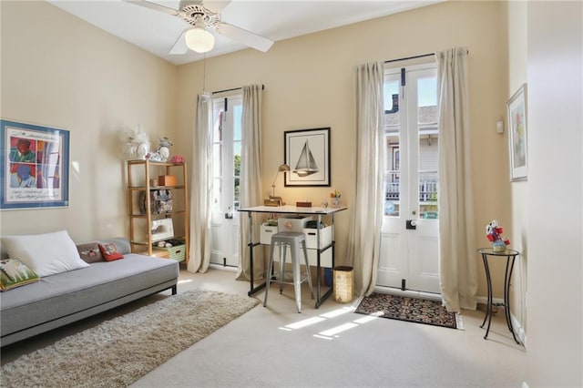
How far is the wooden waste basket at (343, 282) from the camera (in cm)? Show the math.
Edge pixels: (343, 265), (344, 303)
Actual span ~ 40.6 cm
Apparent span = sqrt((344 - 343)**2 + (303 - 265)**2) = 38 px
Focal length ~ 310 px
Distance from the camera = focal length * actual span / apparent span = 310 * 40.6 / 38 = 331.2 cm
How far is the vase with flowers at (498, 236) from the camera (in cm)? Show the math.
Edge pixels: (489, 222), (505, 251)
Actual span ~ 27.4 cm
Apparent span = sqrt((505 - 489)**2 + (251 - 222)**2) = 33 px
Distance from the camera = focal length * actual span / apparent span = 310 * 27.4 / 33 = 257.4 cm
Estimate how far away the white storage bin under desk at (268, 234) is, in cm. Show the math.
Edge pixels: (267, 224), (267, 245)
Actual span ~ 24.4 cm
Apparent span = 245 - 224 = 21 px
Distance from the camera = focal length * actual span / apparent span = 310 * 24.4 / 21 = 360.2 cm
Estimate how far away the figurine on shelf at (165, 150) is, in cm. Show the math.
Edge pixels: (167, 137), (162, 161)
Actual span ~ 35.2 cm
Apparent span = sqrt((167 - 162)**2 + (161 - 137)**2) = 25 px
Distance from the camera = focal length * actual span / apparent span = 310 * 35.2 / 25 = 436.5 cm
